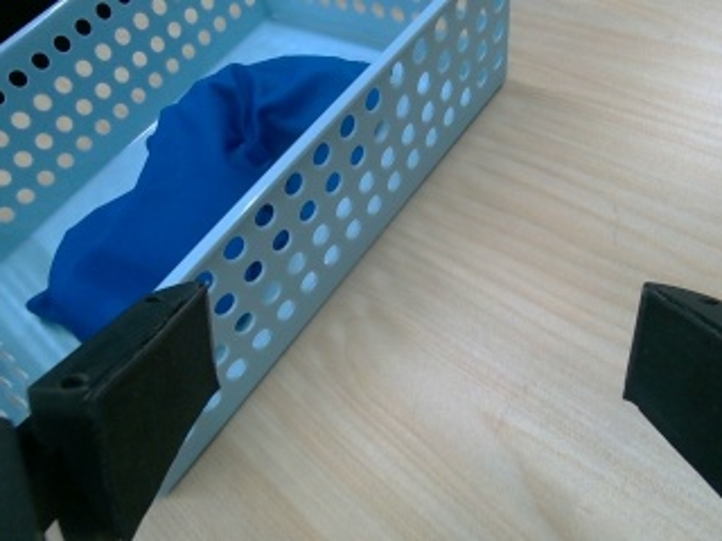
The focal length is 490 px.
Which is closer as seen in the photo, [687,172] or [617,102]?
[687,172]

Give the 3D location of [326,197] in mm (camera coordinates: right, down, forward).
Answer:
(-13, -28, 186)

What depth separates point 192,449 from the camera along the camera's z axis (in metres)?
0.19

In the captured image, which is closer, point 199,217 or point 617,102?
point 199,217

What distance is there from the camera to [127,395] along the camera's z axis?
0.07m

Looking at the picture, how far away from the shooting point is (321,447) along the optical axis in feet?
0.63

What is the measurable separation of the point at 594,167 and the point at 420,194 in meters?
0.08

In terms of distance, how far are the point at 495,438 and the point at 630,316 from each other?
0.233 feet

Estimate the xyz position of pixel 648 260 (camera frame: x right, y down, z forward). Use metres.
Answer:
(0.117, -0.004, 0.196)

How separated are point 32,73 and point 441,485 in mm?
290

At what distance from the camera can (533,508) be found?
16.3 cm

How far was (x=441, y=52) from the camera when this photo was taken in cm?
20.0

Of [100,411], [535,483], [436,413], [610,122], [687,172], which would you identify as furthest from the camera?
[610,122]

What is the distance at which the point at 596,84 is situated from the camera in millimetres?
250

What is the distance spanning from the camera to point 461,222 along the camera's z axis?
0.23m

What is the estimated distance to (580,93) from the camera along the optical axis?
250mm

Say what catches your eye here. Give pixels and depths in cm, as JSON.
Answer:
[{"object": "cloth", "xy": [192, 170], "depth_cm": 22.6}]

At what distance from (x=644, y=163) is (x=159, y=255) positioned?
8.81 inches
